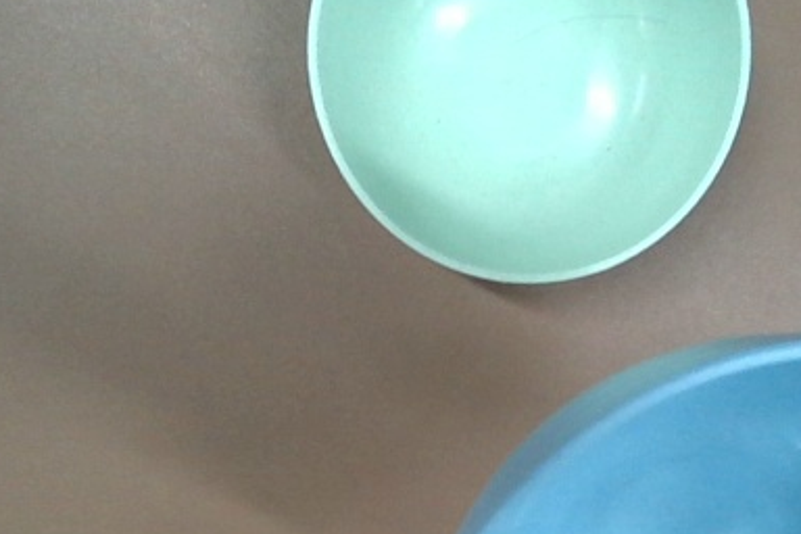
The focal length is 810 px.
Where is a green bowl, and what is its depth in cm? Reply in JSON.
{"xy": [530, 38], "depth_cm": 28.8}
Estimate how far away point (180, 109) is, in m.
0.29
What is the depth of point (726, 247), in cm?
31.6
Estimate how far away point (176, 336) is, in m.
0.31
